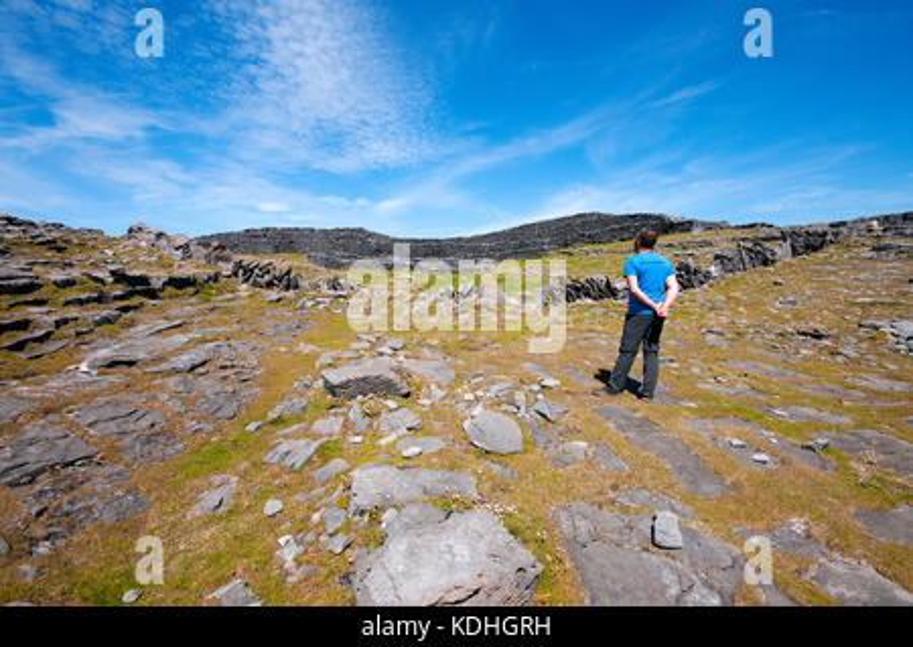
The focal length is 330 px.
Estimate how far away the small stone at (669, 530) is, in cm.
322.6
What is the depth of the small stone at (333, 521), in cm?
363.1
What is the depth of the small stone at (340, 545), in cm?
328.3
